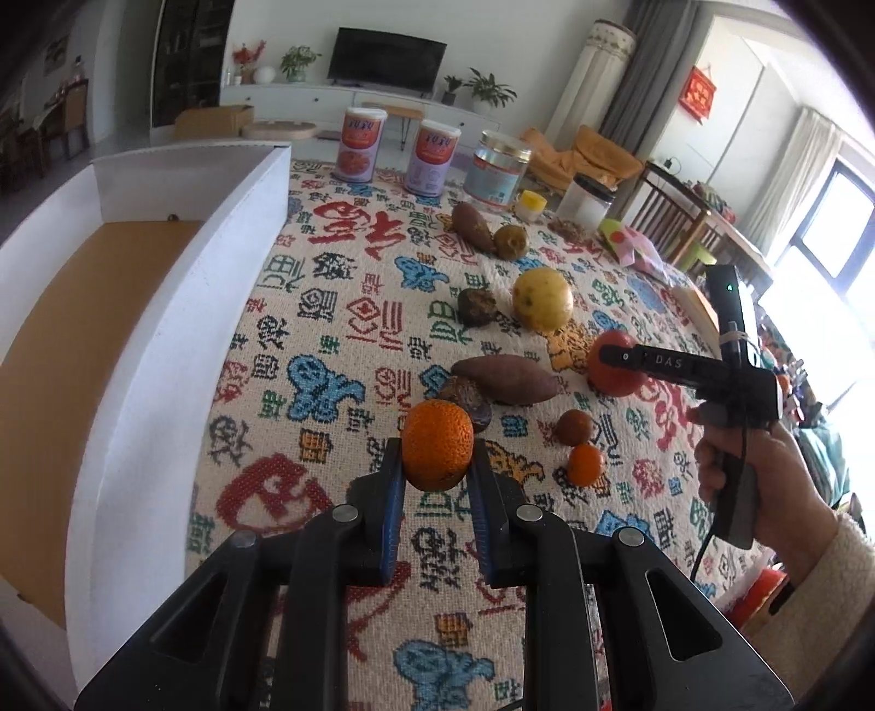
> If they were exactly equal in size, which would fill more of the frame: the orange tangerine located at [438, 444] or the sweet potato?
The orange tangerine.
> In the camera's image, would moving the brown fruit located at [573, 427] straight to the left head it toward the orange tangerine located at [438, 444]?
Yes.
> If the arm reached for the image centre instead of the white box located at [164, 350], which way would it be off from the white box located at [164, 350], left or right?
Right.
> If the image were rotated 180 degrees in its own plane, which side of the brown fruit located at [573, 427] would the orange tangerine located at [438, 444] be on, left or right?
Right.
